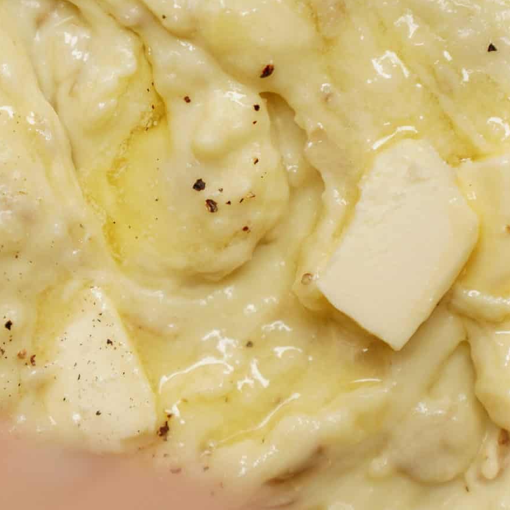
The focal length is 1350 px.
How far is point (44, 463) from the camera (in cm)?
27.6
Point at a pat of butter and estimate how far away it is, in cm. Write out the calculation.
Location: (402, 244)
Opposite edges: (371, 333), (433, 148)
Size in pixels = √((433 - 371)² + (333 - 148)²) = 195 px
Actual size ≈ 3.8 cm
Depth = focal length × actual size / size in pixels = 1350 × 3.8 / 195 = 26.3 cm
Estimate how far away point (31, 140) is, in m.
0.28
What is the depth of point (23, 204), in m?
0.27
